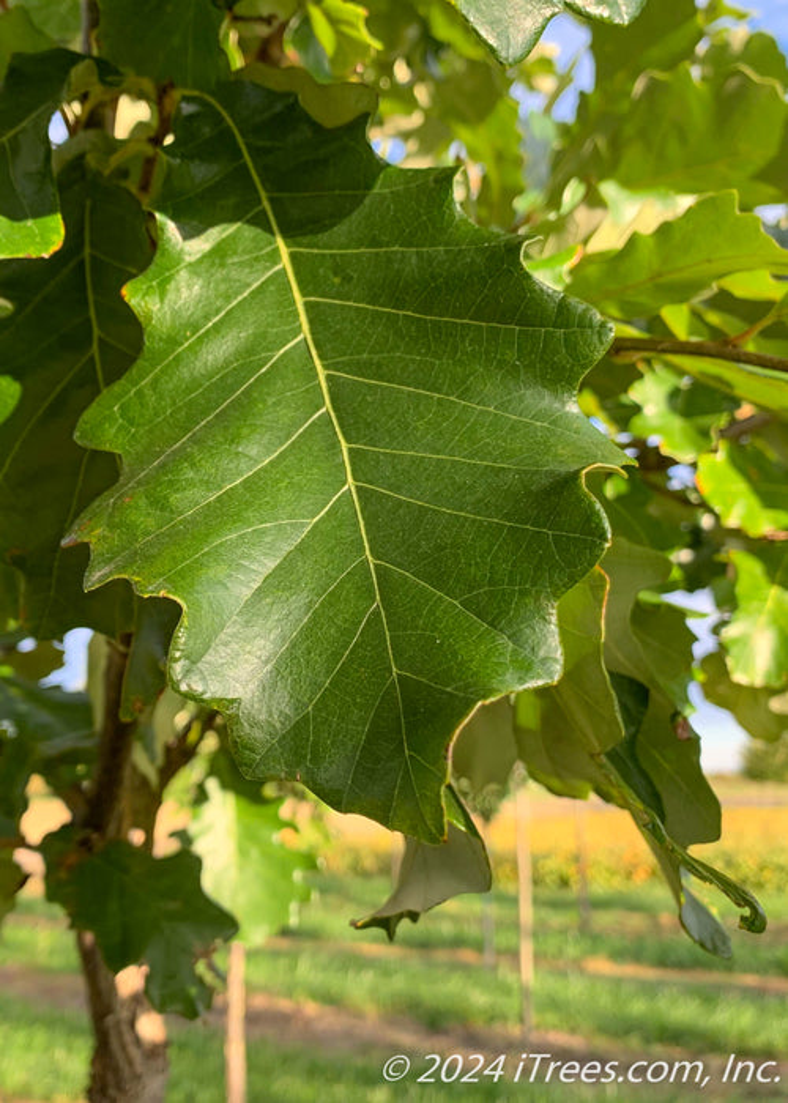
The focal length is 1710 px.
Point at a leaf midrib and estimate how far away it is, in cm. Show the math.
Pixel: (330, 405)
Endpoints: (210, 96), (424, 821)
Span in pixels = √((424 − 210)² + (821 − 96)²) = 756 px
Physical span ≈ 16.7 cm
Distance = focal length × physical span ÷ span in pixels = 1710 × 16.7 ÷ 756 = 37.8 cm
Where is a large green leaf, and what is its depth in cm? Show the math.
Pixel: (345, 454)
Endpoints: (289, 101), (408, 832)
Span in pixels = √((408 − 289)² + (832 − 101)²) = 741 px
Physical span ≈ 15.3 cm
Distance = focal length × physical span ÷ span in pixels = 1710 × 15.3 ÷ 741 = 35.3 cm
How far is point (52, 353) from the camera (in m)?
0.421
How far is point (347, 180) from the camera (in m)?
0.390
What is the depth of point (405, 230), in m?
0.378
